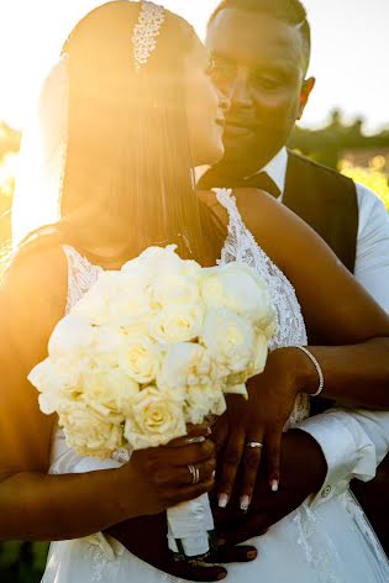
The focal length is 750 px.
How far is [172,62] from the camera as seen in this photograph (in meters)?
2.38

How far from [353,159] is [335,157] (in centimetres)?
1168

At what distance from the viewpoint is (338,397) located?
2443 mm

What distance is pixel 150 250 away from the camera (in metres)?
1.87

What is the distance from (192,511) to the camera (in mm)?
1966

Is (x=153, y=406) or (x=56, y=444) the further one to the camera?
(x=56, y=444)

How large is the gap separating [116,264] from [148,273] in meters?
0.61

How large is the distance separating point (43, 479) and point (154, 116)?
113cm

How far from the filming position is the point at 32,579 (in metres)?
4.31

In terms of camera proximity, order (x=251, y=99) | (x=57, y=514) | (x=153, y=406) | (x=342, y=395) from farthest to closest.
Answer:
(x=251, y=99), (x=342, y=395), (x=57, y=514), (x=153, y=406)

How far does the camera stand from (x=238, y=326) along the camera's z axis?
1756 millimetres

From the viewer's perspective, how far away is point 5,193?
463cm

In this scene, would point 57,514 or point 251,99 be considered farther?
point 251,99

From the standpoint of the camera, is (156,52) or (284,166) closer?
(156,52)

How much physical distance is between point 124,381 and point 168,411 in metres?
0.12

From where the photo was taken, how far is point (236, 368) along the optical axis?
174 cm

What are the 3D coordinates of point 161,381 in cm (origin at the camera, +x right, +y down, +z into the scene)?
(-8, 20, 170)

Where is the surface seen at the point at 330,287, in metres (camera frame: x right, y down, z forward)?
(0.46, -0.01, 2.54)

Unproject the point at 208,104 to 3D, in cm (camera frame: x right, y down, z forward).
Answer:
(5, -62, 250)

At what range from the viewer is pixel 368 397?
2484 mm

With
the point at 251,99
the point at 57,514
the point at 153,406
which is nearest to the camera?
the point at 153,406

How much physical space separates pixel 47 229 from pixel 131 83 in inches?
20.4

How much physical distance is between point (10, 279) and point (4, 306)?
86mm
